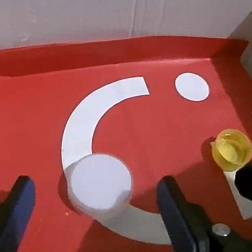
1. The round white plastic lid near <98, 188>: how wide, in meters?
around 0.040 m
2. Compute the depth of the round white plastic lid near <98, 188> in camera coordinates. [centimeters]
around 14.0 cm
